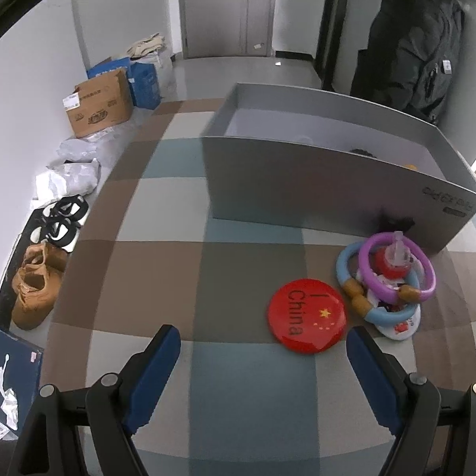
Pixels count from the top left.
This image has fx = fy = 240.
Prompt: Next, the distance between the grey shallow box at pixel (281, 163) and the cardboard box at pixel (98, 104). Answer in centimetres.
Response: 103.2

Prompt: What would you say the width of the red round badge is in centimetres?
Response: 4.2

